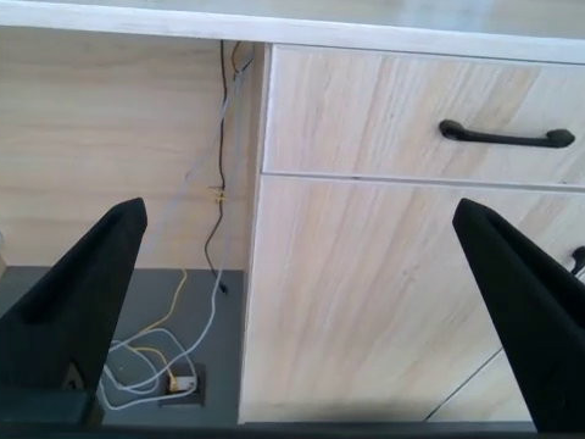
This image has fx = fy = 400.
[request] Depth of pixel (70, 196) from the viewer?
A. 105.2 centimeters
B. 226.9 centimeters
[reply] A. 105.2 centimeters
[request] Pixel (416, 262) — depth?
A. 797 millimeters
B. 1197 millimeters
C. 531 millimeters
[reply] C. 531 millimeters
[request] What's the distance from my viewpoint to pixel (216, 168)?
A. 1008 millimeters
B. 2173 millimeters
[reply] A. 1008 millimeters
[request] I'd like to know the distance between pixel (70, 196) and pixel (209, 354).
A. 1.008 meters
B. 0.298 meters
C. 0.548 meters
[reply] C. 0.548 meters
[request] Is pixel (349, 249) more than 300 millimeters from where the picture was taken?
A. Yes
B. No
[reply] A. Yes
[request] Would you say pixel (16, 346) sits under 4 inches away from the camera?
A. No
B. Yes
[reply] B. Yes
